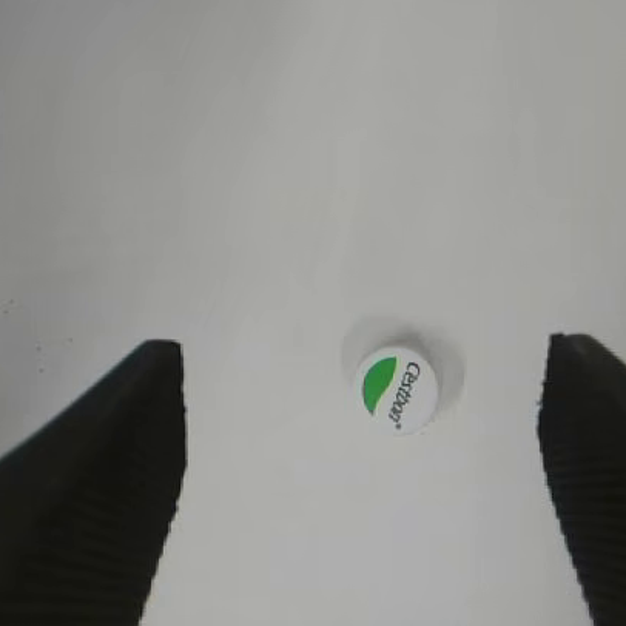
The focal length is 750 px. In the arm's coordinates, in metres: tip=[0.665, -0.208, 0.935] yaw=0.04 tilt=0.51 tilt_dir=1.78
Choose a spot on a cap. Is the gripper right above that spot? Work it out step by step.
Cap: pixel (395, 390)
Where the gripper would land: (396, 340)
Offset right in the image ≈ -0.001 m
Offset up in the image ≈ -0.017 m
Image right, in the arm's axes = (cos(yaw), sin(yaw)) = (cos(0.04), sin(0.04)) = (0.999, 0.040)
Image up, in the arm's axes = (-sin(yaw), cos(yaw)) = (-0.040, 0.999)
Move = offset right × image right + offset up × image up = -0.001 × (0.999, 0.040) + (-0.017) × (-0.040, 0.999) = (0.000, -0.017) m
New position = tip + move = (0.665, -0.208) + (0.000, -0.017) = (0.665, -0.225) m
Length of the move = √(0.000² + (-0.017)²) = 0.017 m
Lined up (within 0.02 m)? 0.017 < 0.02, so yes
